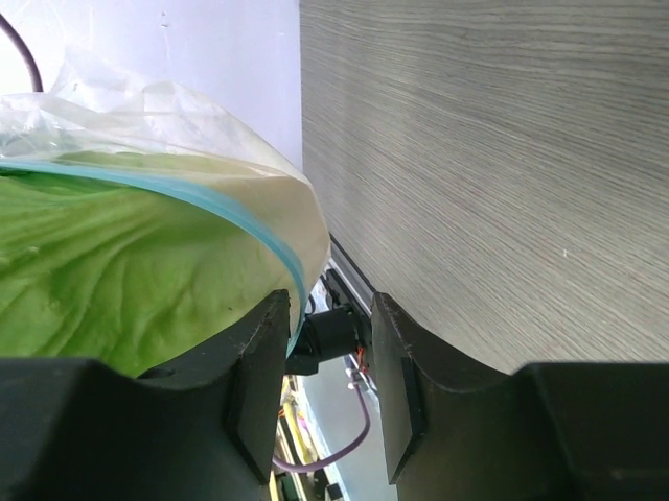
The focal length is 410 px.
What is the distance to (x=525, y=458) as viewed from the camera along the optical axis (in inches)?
1.44

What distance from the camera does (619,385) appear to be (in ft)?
0.11

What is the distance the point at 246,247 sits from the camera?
0.528 feet

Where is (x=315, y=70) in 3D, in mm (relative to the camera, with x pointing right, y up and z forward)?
(-27, 231, 524)

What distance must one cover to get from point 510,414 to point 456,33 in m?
0.29

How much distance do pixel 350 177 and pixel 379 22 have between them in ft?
0.56

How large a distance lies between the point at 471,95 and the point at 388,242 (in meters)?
0.19

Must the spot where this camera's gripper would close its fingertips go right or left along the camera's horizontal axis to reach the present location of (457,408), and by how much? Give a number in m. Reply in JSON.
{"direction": "right", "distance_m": 0.017}

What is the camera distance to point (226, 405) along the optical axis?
65mm

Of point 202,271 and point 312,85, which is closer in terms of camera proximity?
point 202,271

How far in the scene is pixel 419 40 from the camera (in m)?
0.31

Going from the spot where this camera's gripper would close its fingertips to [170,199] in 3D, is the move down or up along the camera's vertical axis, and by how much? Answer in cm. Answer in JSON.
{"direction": "up", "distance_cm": 3.5}

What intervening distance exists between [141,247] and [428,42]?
26.2cm

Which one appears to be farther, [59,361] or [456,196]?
[456,196]

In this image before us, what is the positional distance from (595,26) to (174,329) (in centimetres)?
22.5

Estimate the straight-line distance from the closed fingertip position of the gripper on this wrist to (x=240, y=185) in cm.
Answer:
5.2

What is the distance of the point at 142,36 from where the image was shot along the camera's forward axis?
1.787 ft

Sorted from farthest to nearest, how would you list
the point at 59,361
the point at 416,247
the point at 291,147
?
the point at 291,147, the point at 416,247, the point at 59,361

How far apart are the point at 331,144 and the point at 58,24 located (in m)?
0.37

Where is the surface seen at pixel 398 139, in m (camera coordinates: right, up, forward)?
(0.056, 0.100, 0.368)

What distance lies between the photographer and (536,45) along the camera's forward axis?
218 millimetres

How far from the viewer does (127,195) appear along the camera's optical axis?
13.5cm

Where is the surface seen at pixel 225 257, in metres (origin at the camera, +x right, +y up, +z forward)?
(-0.043, -0.003, 0.157)

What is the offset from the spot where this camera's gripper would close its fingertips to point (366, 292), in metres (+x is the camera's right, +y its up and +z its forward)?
(0.040, -0.035, 0.361)

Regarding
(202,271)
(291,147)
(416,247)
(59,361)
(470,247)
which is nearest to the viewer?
(59,361)

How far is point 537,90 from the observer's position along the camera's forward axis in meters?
0.22

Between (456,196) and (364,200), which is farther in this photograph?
(364,200)
